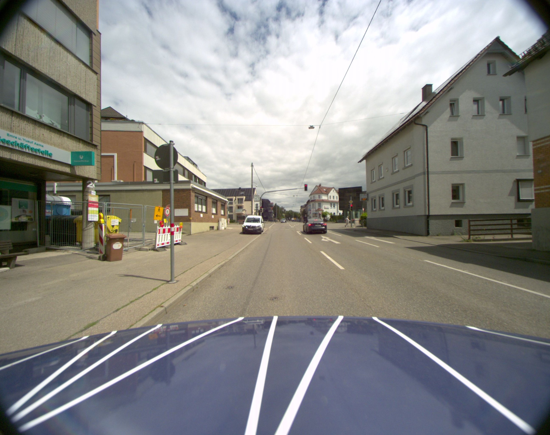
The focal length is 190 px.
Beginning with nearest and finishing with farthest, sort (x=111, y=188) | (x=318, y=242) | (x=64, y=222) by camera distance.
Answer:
(x=64, y=222) < (x=318, y=242) < (x=111, y=188)

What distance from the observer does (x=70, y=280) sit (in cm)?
502

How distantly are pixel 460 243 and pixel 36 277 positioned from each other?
17266mm

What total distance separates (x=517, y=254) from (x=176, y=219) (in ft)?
65.4

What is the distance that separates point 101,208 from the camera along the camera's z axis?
21.5 ft

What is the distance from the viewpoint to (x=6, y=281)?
4730 millimetres

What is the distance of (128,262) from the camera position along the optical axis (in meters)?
7.03

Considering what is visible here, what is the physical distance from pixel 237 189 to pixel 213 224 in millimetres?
51920

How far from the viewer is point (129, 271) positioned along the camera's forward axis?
5.84 m

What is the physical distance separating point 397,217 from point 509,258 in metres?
9.80

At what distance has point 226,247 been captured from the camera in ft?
36.3

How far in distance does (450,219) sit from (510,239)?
3.15 m

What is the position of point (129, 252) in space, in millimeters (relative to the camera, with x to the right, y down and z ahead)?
(-6449, 1456, 8496)

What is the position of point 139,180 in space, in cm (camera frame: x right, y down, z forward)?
(-1386, -394, 1962)

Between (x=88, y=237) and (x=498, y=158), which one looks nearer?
(x=88, y=237)

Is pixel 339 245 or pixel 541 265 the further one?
pixel 339 245

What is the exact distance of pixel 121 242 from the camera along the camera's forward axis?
6628mm

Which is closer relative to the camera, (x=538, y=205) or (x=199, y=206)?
(x=538, y=205)

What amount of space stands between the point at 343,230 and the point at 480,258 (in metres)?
15.2

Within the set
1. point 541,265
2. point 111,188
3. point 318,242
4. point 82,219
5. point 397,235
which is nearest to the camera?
point 541,265

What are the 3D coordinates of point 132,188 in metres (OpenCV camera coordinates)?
(-12.27, -2.67, 16.52)

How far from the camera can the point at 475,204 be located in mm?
13124

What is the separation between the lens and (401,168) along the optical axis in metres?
15.9
